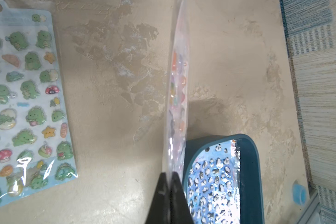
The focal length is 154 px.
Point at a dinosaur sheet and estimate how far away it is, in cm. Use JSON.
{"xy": [10, 100], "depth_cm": 16.2}
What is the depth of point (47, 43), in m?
0.181
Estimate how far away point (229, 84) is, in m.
0.339
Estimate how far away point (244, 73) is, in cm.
37.0
